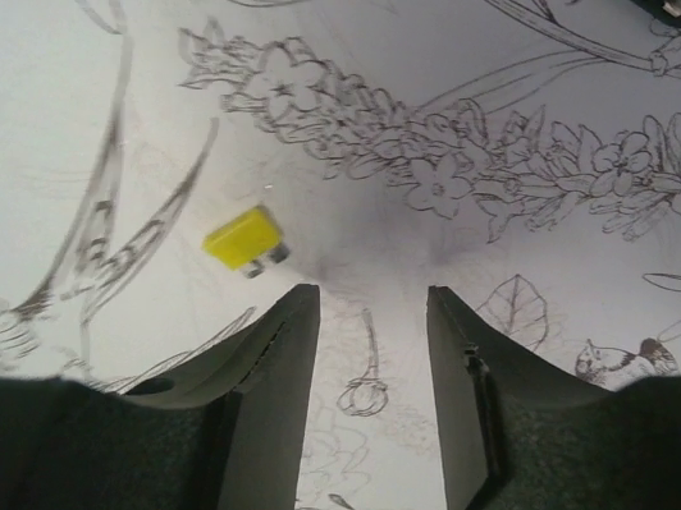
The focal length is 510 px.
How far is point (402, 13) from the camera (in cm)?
12.0
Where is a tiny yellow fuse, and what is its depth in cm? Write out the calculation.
Location: (246, 242)
Edge pixels: (221, 261), (278, 227)
Apparent size = √((278 − 221)² + (261 − 227)²) = 66 px
True size ≈ 2.0 cm
Distance from the camera = focal length × true size / apparent size = 510 × 2.0 / 66 = 15.5 cm
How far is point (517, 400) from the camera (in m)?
0.063
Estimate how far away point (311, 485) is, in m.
0.221
